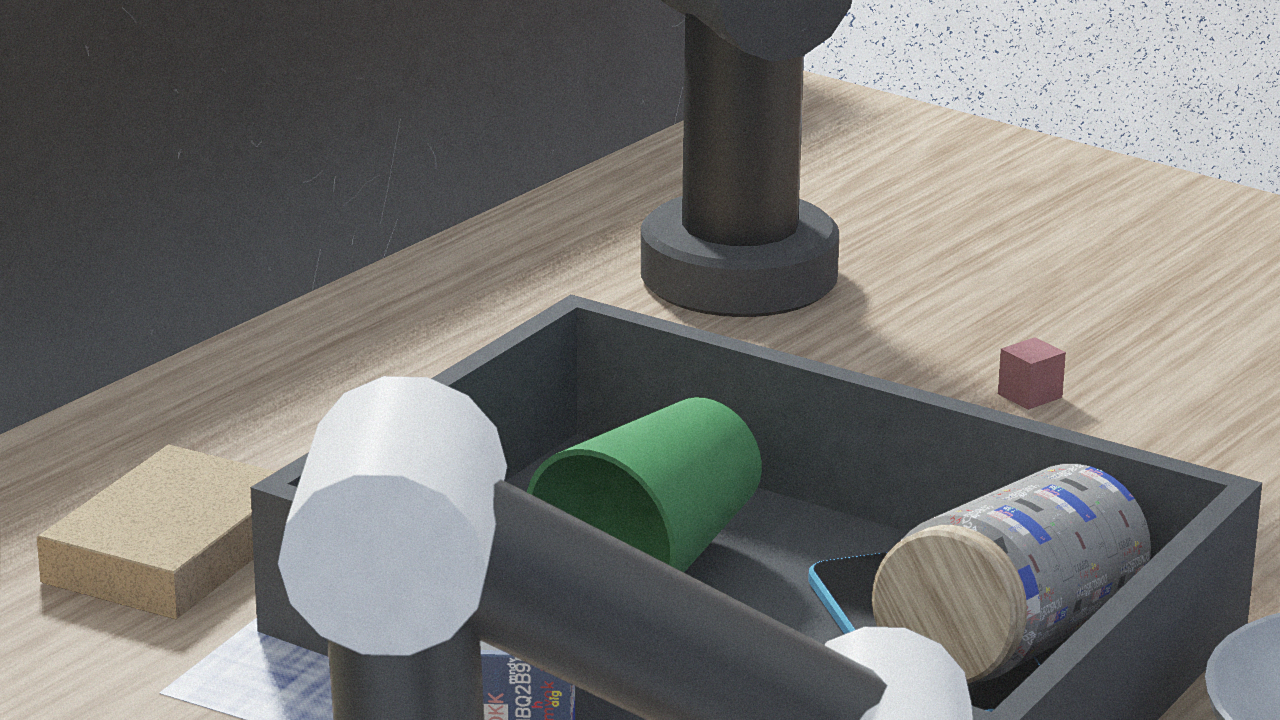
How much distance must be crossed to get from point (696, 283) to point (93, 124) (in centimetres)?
34.8

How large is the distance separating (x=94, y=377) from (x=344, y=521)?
100.9cm

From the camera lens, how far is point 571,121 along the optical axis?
83.71 inches

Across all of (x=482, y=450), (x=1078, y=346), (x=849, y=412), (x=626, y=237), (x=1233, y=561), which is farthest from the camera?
(x=626, y=237)

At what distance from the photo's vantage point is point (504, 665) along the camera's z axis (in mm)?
1295

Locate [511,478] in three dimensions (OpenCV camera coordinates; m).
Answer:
(-0.065, 0.060, 1.599)

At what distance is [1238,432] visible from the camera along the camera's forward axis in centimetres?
166.3

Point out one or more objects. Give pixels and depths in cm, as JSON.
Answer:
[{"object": "box", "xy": [157, 533], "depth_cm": 149.6}, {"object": "block", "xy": [1031, 373], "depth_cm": 167.6}]

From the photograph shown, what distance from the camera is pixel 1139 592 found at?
1.351m

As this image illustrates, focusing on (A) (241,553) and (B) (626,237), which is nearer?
(A) (241,553)

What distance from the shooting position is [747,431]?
1513mm

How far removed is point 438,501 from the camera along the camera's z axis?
83.7cm

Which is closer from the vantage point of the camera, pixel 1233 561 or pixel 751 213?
pixel 1233 561

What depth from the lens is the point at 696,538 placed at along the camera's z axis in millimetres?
1459

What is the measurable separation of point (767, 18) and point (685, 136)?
104 mm

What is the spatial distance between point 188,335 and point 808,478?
0.470 m

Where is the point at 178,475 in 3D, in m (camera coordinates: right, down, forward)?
(-0.226, 0.057, 1.550)

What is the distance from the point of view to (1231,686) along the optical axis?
4.517ft
